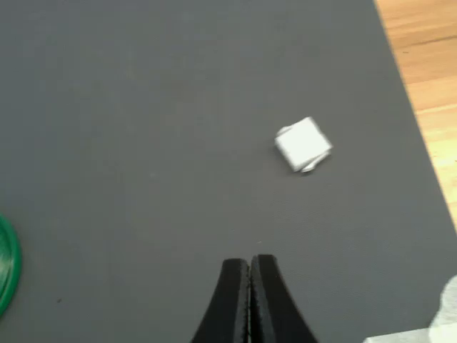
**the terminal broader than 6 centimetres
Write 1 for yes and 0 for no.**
0

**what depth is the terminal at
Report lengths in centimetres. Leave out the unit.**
25.5

